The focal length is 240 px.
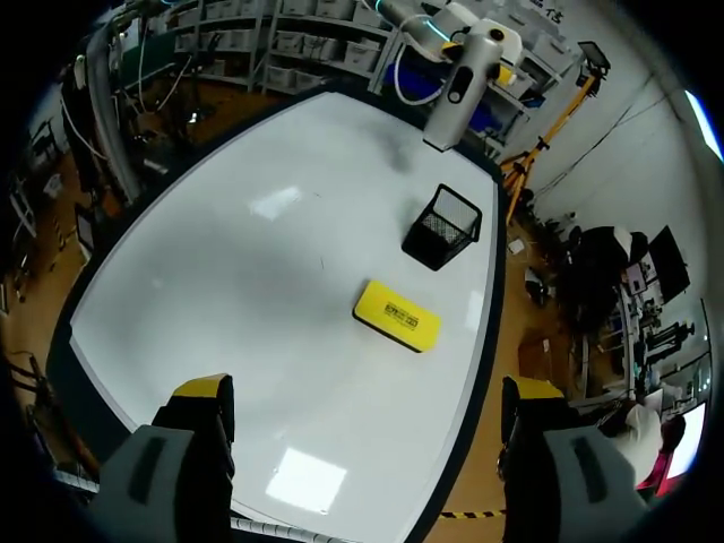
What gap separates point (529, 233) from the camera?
2061 mm

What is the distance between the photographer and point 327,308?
292mm

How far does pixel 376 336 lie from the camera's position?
295 millimetres

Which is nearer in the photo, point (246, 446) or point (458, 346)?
point (246, 446)

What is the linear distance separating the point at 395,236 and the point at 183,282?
1.048 ft

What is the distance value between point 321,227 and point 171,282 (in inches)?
9.11

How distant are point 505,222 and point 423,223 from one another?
0.311 meters

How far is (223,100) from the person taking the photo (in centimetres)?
162.4

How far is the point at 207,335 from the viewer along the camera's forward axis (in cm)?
22.9

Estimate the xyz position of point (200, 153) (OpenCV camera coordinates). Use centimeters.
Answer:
(-32.5, -24.0, 33.5)

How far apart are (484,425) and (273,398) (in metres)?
1.381

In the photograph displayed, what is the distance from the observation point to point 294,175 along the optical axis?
371mm

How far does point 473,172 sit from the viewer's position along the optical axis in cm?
57.4

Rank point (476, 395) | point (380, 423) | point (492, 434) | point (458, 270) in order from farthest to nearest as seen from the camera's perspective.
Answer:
point (492, 434) > point (458, 270) > point (476, 395) > point (380, 423)

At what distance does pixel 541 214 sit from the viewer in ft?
7.077

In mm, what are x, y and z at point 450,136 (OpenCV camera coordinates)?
(115, -195, 276)

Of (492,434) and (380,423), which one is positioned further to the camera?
(492,434)

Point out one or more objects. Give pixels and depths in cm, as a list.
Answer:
- eraser (396, 318): 28.5 cm
- holder (441, 226): 30.2 cm
- probe (458, 85): 20.9 cm
